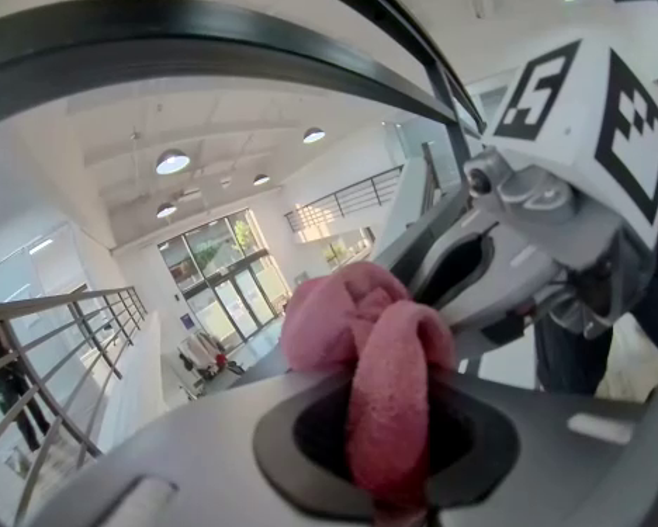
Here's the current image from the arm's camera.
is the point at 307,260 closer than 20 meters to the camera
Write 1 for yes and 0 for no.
1
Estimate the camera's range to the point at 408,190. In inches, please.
132.3 inches.
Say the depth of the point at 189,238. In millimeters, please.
6213 millimeters.
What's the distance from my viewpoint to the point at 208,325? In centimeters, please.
638.6 centimeters.
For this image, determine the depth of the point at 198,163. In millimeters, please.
4888 millimeters.
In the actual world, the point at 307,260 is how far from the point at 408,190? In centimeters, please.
507.0 centimeters.
